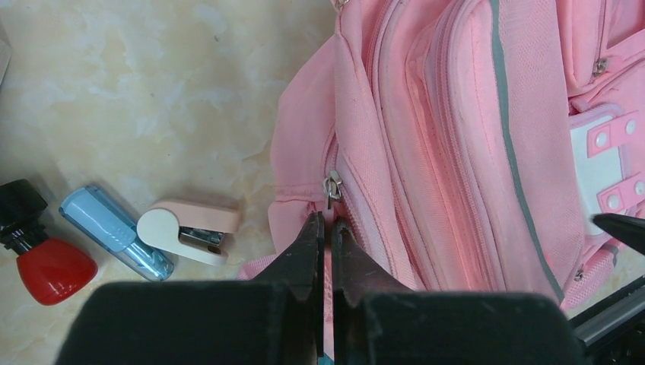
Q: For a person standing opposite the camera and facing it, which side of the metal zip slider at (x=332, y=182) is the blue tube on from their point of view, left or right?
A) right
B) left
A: A
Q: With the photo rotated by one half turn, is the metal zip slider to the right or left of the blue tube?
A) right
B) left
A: B
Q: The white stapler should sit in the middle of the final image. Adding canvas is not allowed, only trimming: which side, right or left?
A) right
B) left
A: A
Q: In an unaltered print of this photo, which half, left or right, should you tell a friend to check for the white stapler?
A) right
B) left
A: B
